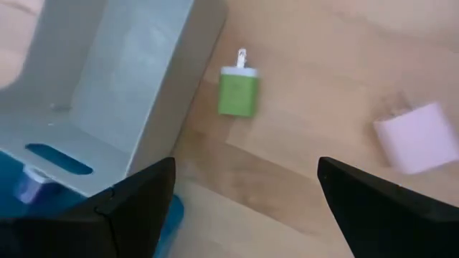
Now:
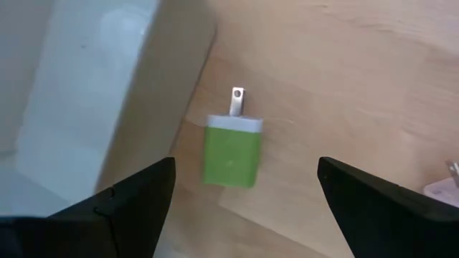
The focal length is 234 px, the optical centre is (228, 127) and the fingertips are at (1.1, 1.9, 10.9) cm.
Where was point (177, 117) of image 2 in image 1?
[198, 75]
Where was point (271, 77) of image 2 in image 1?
[266, 45]
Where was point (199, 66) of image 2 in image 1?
[212, 41]
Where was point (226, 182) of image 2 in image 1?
[234, 111]
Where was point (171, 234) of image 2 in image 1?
[189, 169]
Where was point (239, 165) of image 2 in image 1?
[243, 100]
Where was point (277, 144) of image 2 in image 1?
[270, 93]
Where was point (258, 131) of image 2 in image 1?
[256, 76]
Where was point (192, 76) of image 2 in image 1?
[207, 49]
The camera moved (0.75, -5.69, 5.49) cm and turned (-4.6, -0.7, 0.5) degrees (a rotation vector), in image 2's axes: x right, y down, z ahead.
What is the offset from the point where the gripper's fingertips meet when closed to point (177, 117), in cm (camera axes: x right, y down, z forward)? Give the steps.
Same point in image 1: (198, 75)
Lens distortion: small
Without the rotation = (198, 75) rotated by (4.6, 0.7, -0.5) degrees = (200, 55)
Shift in y = 55 - 117 = -62 px
Pixels from centre = 55 - 127 = -72 px
Depth = (focal length · move down - pixels from centre · move ahead) / shift = (234 · (-5.69) - (-72) · 5.49) / (-62) = (-1331.46 - (-395.28)) / (-62) = -936.18 / (-62) = 15.1 cm
Right of the camera = (x - centre x) · depth / focal length = (177 - 228) · 15.1 / 234 = -3.3 cm
Down from the camera = (y - centre y) · depth / focal length = (117 - 127) · 15.1 / 234 = -0.6 cm
From the fingertips = (right, down, depth) - fingertips = (-3.3, -0.6, 15.1) - (1.1, 1.9, 10.9) = (-4.4, -2.5, 4.2) cm
Would the fingertips close on that exact spot? no
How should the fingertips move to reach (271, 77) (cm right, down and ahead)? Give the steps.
Same point in image 1: (266, 45)
Lens distortion: small
Without the rotation = (266, 45) rotated by (4.6, 0.7, -0.5) degrees = (269, 23)
Shift in y = 23 - 77 = -54 px
Pixels from centre = 23 - 127 = -104 px
Depth = (focal length · move down - pixels from centre · move ahead) / shift = (234 · (-5.69) - (-104) · 5.49) / (-54) = (-1331.46 - (-570.96)) / (-54) = -760.5 / (-54) = 14.1 cm
Right of the camera = (x - centre x) · depth / focal length = (271 - 228) · 14.1 / 234 = 2.6 cm
Down from the camera = (y - centre y) · depth / focal length = (77 - 127) · 14.1 / 234 = -3.0 cm
From the fingertips = (right, down, depth) - fingertips = (2.6, -3.0, 14.1) - (1.1, 1.9, 10.9) = (1.5, -4.9, 3.2) cm
Would the fingertips close on that exact spot? no
